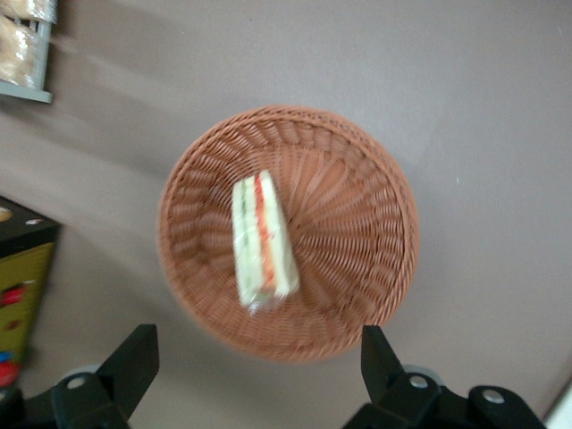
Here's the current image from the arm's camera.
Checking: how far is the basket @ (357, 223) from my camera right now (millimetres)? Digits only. 412
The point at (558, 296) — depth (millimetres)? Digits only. 418
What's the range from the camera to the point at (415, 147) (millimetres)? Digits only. 401
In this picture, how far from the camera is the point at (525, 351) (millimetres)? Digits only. 436
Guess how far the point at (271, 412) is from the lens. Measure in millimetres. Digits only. 493
